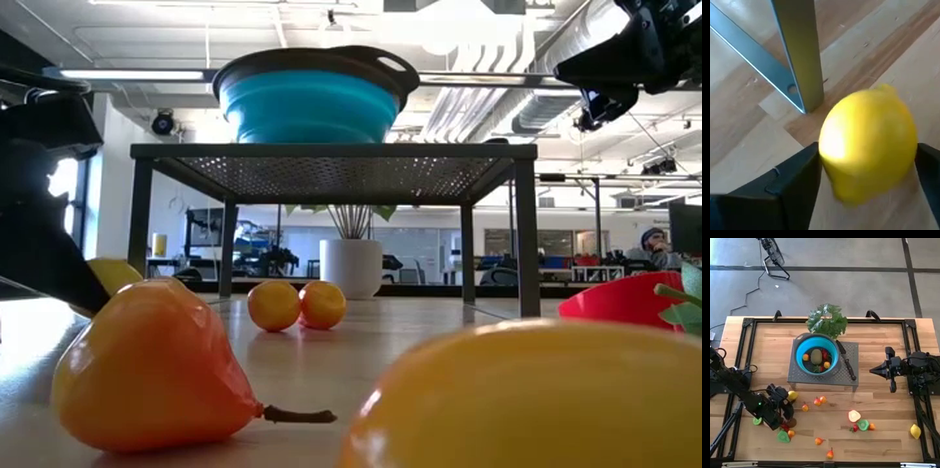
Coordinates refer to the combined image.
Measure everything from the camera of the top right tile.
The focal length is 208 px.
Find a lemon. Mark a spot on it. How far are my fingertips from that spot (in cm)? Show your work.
Where the fingertips would meet: at (867, 153), depth ~ 11.0 cm
Lemon: at (867, 144), depth ~ 7.8 cm
Forward = object depth - fingertip depth = 7.8 - 11.0 = -3.2 cm
Right of the fingertips ~ -0.3 cm
Down from the fingertips ~ -0.9 cm
Straight-line distance = sqrt(forward**2 + right**2 + down**2) = sqrt((-3.2)**2 + (-0.3)**2 + (-0.9)**2) = 3.3 cm
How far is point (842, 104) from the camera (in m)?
0.09
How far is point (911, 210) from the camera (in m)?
0.10
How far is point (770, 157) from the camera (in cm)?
11.2
